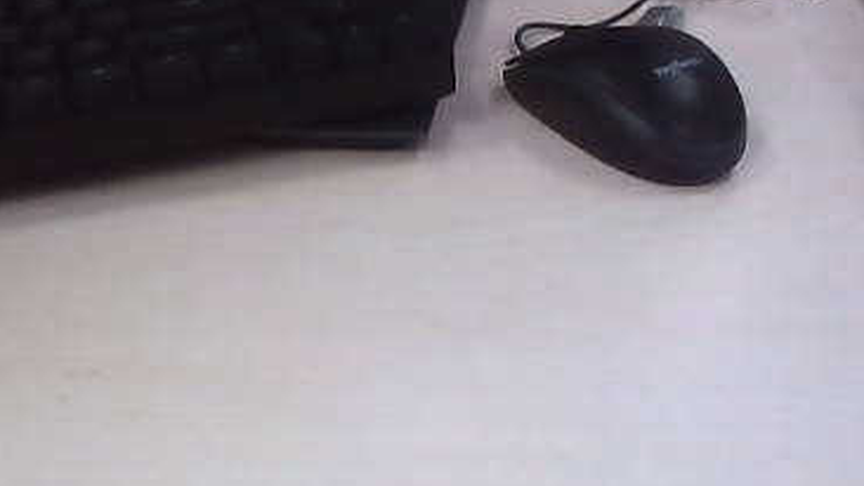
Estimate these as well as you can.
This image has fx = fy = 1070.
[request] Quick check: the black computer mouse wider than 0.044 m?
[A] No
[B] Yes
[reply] B
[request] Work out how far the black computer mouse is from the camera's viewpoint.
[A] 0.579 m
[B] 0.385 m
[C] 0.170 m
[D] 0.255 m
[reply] B
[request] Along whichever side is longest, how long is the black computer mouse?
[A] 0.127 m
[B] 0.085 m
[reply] B
